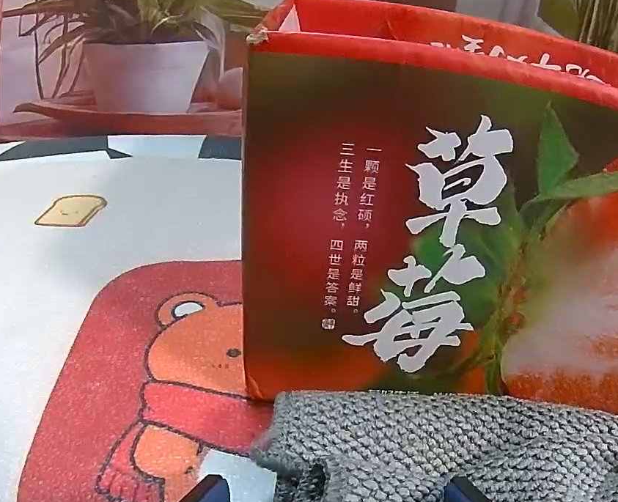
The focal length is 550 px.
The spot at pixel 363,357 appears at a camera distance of 7.1 inches.
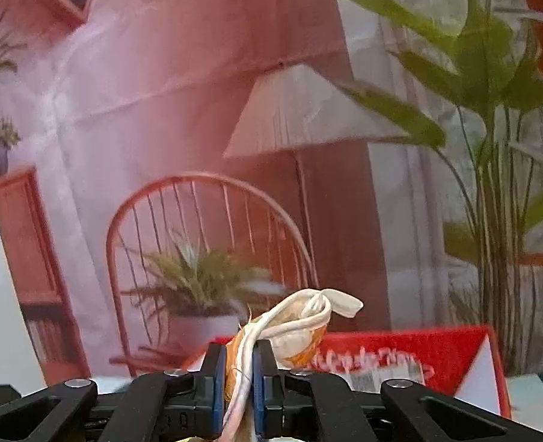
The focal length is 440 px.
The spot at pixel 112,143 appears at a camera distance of 30.2 inches.
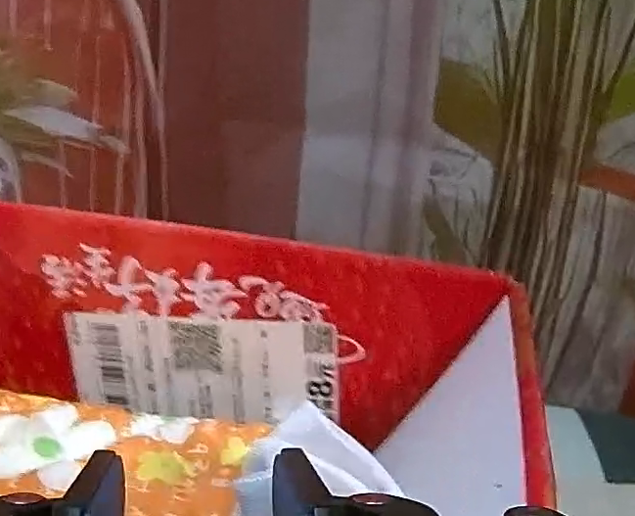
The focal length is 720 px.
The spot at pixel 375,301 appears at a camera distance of 11.8 inches.
